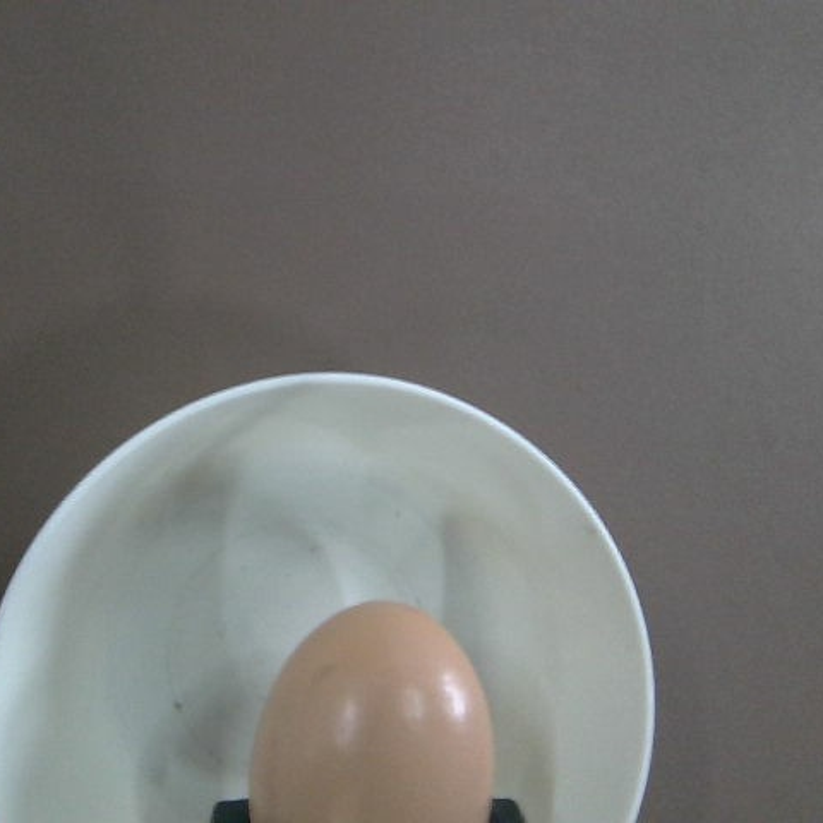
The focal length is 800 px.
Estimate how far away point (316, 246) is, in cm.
18.9
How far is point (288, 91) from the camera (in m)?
0.19
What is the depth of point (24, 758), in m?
0.16
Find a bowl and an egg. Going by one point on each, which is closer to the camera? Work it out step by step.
Bowl: at (189, 566), depth ≈ 17.6 cm
Egg: at (371, 720), depth ≈ 14.2 cm
Comparison: 14.2 < 17.6
Closer: egg
